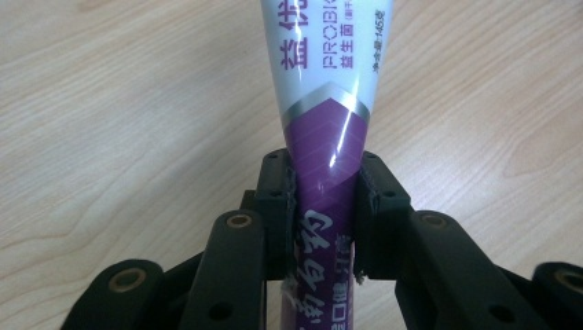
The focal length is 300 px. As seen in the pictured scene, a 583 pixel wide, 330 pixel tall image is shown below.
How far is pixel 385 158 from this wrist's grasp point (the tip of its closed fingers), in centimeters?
8.1

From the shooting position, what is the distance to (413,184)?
0.178m

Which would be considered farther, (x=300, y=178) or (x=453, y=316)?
(x=300, y=178)

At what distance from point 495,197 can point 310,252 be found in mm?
151

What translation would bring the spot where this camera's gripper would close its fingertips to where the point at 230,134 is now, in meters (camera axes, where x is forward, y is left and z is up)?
(0.059, 0.045, 0.025)

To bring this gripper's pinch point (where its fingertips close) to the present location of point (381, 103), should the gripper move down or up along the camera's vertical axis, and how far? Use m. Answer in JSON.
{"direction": "up", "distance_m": 0.045}

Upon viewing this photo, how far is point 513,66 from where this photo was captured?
195 millimetres

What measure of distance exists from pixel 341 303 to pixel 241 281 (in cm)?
5.2

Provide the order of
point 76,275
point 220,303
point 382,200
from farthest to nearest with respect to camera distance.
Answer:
1. point 76,275
2. point 382,200
3. point 220,303

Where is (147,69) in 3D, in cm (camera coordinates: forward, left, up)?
(17.2, 8.3, 5.6)

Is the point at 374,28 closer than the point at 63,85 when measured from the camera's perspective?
Yes

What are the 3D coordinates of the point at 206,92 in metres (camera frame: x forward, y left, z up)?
(0.174, 0.049, 0.042)

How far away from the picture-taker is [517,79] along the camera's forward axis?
19.4cm

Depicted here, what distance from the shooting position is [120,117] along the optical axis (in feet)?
0.550

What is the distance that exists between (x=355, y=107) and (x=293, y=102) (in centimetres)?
1.7

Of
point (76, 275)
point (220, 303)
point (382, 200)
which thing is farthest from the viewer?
point (76, 275)

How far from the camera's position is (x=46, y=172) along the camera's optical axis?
16.1 cm

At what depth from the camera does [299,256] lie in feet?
0.306

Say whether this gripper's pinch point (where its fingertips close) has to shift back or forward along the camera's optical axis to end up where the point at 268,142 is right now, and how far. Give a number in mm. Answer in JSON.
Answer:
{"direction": "forward", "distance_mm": 61}

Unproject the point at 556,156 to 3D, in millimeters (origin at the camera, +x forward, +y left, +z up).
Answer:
(190, -169, 6)

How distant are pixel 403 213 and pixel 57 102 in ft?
0.619

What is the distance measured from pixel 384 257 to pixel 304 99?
4.8cm

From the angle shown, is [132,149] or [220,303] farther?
[132,149]

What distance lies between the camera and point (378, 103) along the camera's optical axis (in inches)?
7.19

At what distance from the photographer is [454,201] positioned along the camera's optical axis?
18.0 cm

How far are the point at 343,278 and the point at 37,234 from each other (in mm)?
164

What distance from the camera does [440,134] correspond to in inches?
7.25
